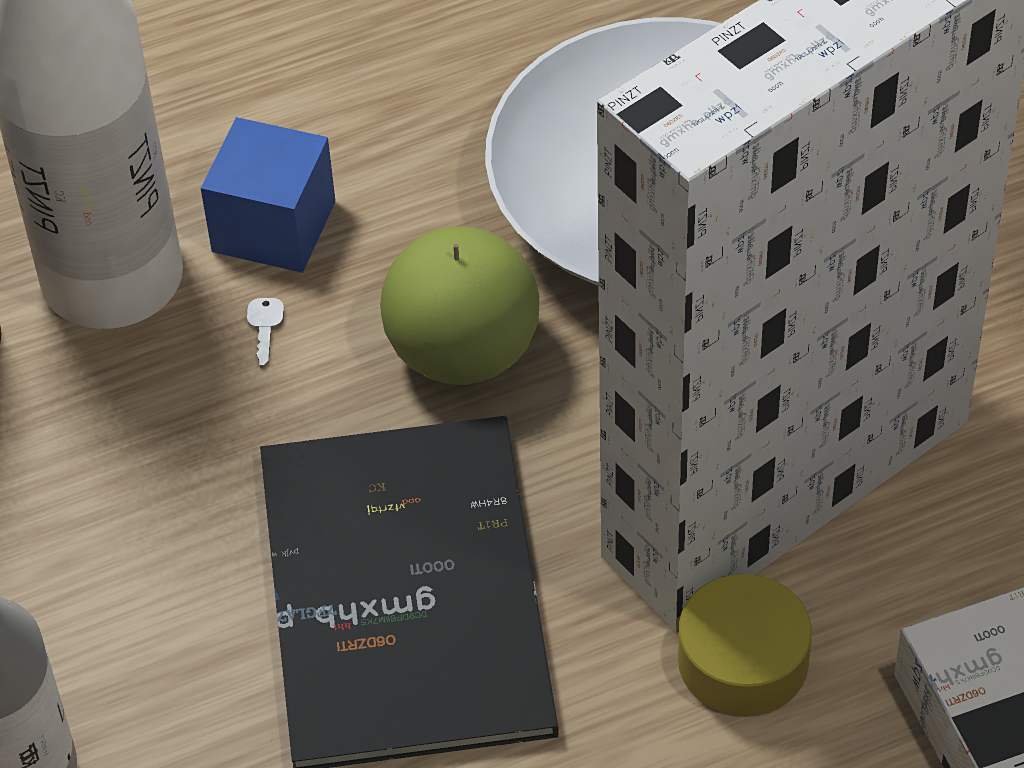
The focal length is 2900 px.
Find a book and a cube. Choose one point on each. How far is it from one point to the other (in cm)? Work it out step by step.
Book: at (405, 594), depth ≈ 139.7 cm
Cube: at (268, 194), depth ≈ 149.9 cm
Gap in the image plane ≈ 21.3 cm
Depth gap = 149.9 − 139.7 = 10.2 cm
Straight-line distance = √(gap in the image plane² + depth gap²) = √(21.3² + 10.2²) = 23.6 cm
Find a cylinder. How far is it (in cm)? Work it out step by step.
Location: (744, 644)
Opposite edges: (745, 574), (745, 715)
Size in the image = 715 − 574 = 141 px
True size ≈ 6.7 cm
Depth = focal length × true size / size in the image = 2900 × 6.7 / 141 = 137.8 cm
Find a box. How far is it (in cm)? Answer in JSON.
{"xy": [792, 271], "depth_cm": 123.5}
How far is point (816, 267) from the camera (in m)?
1.247
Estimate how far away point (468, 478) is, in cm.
143.8
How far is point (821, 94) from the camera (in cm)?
115.6
